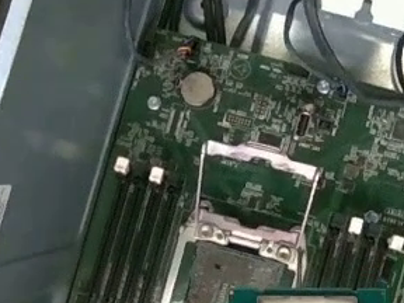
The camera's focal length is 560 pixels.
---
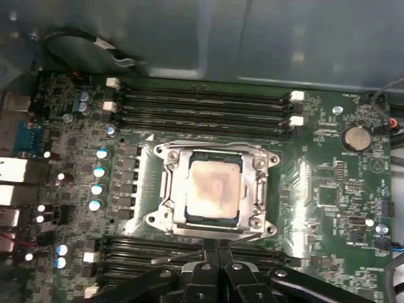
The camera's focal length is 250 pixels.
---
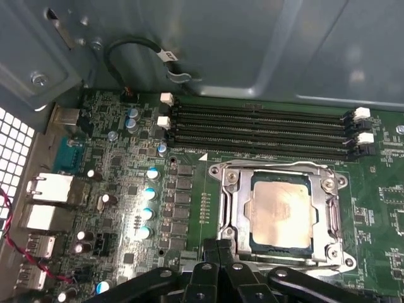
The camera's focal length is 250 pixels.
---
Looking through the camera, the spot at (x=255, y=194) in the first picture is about 32.5 cm away.
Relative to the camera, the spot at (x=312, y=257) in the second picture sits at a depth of 19.3 cm.
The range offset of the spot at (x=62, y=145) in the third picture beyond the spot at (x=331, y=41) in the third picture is 3.8 cm.
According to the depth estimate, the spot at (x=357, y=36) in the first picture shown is 33.5 cm from the camera.
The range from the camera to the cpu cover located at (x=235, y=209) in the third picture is 17.3 cm.
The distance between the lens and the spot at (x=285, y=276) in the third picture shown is 10.5 cm.
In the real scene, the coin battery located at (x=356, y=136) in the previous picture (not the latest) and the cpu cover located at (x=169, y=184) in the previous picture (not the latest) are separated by 15.5 cm, point to point.
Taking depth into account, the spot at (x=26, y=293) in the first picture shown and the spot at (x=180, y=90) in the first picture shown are 13.7 cm apart.
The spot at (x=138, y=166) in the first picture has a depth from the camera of 31.8 cm.
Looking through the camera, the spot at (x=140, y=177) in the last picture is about 18.6 cm away.
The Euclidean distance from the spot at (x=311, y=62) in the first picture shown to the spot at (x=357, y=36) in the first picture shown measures 3.3 cm.
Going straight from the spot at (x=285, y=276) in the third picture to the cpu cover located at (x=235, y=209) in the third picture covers 7.0 cm.
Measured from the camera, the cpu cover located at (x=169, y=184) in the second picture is 19.8 cm away.
